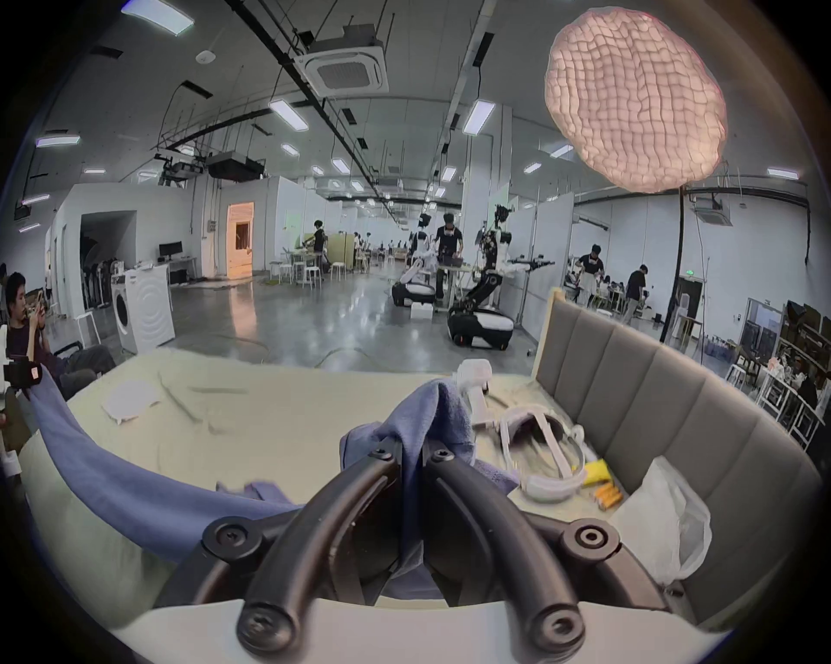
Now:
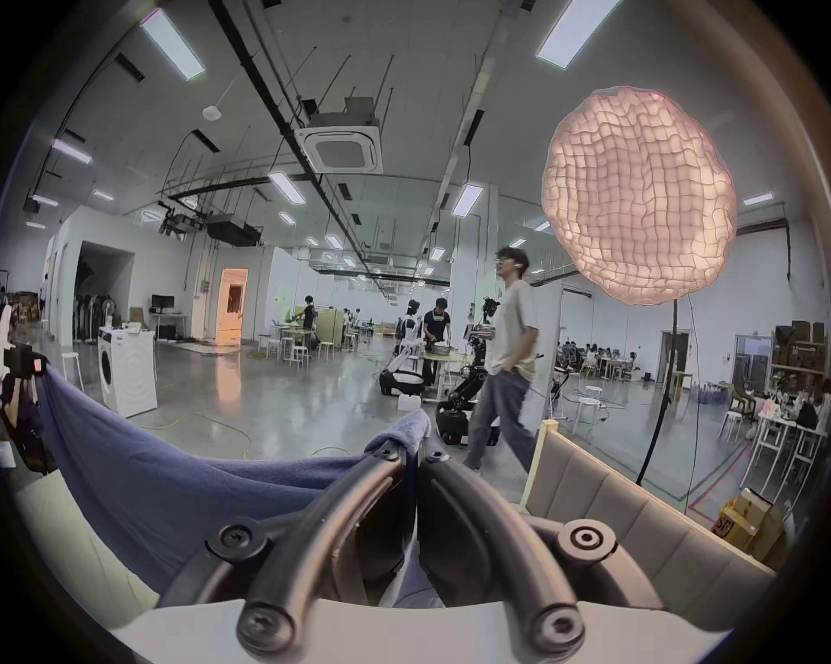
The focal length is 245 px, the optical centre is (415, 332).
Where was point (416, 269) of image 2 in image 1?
[427, 192]
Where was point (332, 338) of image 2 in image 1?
[344, 260]
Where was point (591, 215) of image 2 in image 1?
[591, 109]
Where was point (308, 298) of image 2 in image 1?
[317, 223]
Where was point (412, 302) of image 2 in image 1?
[423, 215]
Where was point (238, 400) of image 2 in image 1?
[253, 322]
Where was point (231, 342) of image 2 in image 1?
[242, 275]
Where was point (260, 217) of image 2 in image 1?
[262, 150]
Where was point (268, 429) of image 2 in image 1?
[284, 340]
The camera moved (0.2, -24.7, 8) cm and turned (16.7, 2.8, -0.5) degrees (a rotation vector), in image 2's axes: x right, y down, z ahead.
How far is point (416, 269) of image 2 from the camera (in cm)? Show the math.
In image 1: (427, 192)
Lens distortion: too large to triangulate
Estimated depth ≈ 723.4 cm
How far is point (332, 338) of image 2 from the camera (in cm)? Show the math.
In image 1: (344, 260)
Lens distortion: small
Corrected for the turn = (344, 260) rotated by (-16.7, -2.8, 0.5) degrees = (334, 332)
Disparity in y = 332 - 338 = -6 px, too small to triangulate
Estimated depth ≈ 639.3 cm
